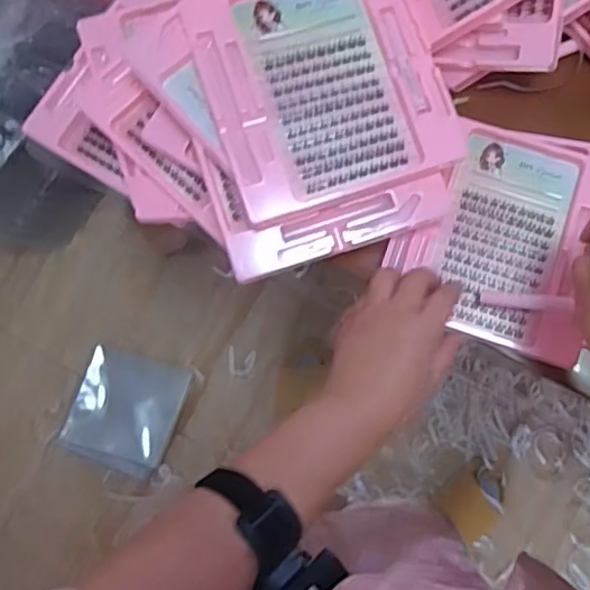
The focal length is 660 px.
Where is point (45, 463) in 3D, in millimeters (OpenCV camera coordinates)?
(-520, 349, 1540)

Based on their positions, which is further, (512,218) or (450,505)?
(450,505)

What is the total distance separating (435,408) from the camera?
1.368m

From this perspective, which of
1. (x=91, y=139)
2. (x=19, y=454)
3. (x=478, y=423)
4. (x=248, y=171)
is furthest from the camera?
(x=19, y=454)

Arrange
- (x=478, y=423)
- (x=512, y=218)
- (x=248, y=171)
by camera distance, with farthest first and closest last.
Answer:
(x=478, y=423) > (x=512, y=218) > (x=248, y=171)

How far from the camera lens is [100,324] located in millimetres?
1586

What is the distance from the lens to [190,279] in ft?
4.865

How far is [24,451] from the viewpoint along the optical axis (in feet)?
5.028

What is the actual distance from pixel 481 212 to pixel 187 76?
0.947 feet

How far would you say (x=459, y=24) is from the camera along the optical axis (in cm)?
54.9

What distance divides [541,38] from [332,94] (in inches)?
7.71

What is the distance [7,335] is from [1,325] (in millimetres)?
27

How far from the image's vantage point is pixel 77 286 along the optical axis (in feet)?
5.193

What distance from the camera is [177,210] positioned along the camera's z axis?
1.979 feet

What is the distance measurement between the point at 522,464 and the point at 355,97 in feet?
3.346

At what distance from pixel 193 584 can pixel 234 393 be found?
1077 millimetres

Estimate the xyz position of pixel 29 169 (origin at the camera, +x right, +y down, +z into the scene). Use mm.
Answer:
(-509, -249, 1341)

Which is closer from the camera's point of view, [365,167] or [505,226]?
[365,167]

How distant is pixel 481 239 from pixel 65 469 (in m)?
1.213

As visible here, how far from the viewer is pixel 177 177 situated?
23.94 inches

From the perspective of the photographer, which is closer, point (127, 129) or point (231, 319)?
point (127, 129)

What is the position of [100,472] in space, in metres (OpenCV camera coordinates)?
(-0.403, 0.369, 1.524)

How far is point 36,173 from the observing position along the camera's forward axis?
1.358 meters
